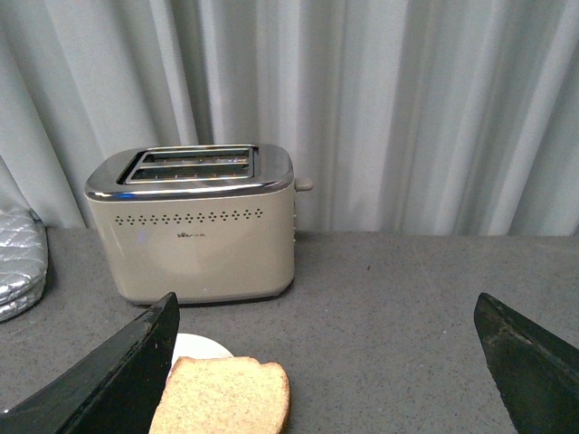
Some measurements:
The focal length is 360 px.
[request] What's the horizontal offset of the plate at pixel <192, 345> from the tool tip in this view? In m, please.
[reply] left 0.125 metres
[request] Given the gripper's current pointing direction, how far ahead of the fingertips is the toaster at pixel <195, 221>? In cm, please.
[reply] about 28.9 centimetres
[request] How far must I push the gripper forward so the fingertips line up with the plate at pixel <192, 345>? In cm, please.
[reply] about 22.0 centimetres
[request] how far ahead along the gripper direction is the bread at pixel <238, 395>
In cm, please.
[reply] about 14.4 centimetres
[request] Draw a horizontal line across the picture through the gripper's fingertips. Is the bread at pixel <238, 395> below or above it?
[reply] below
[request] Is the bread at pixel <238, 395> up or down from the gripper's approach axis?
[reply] down
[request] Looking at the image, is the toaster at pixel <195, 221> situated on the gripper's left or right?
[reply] left
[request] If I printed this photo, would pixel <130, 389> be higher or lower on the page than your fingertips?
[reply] lower
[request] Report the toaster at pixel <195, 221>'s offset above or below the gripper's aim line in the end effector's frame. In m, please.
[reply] down 0.141 metres
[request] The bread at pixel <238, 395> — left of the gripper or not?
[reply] yep
